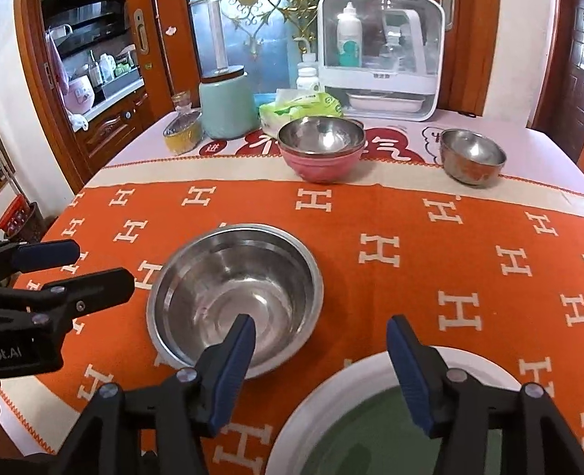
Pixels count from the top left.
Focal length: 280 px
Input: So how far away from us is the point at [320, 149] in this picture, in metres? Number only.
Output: 0.396
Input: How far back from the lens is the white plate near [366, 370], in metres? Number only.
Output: 0.189
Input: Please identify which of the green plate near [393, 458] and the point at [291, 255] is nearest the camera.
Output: green plate near [393, 458]
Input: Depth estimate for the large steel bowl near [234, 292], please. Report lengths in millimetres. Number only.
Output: 274
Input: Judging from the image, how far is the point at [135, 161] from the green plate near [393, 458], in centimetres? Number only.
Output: 65.7
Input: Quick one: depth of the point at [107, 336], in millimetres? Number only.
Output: 250
